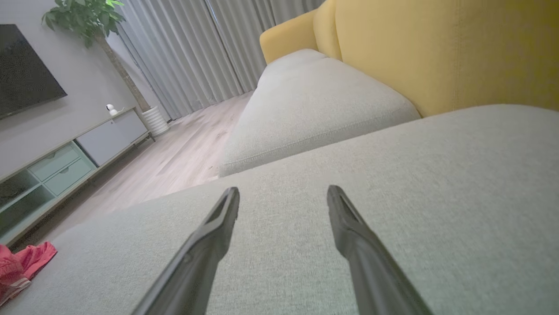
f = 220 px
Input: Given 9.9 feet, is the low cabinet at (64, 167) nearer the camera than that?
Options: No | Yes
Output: Yes
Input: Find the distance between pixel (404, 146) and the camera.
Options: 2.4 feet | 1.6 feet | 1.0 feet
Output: 1.0 feet
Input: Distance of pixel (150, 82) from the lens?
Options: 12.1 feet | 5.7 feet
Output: 12.1 feet
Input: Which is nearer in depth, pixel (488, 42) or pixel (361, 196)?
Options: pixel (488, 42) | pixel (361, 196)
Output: pixel (361, 196)
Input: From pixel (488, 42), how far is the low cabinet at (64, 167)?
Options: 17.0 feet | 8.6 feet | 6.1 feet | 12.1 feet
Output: 8.6 feet
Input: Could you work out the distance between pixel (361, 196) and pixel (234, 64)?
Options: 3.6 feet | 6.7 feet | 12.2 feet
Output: 12.2 feet
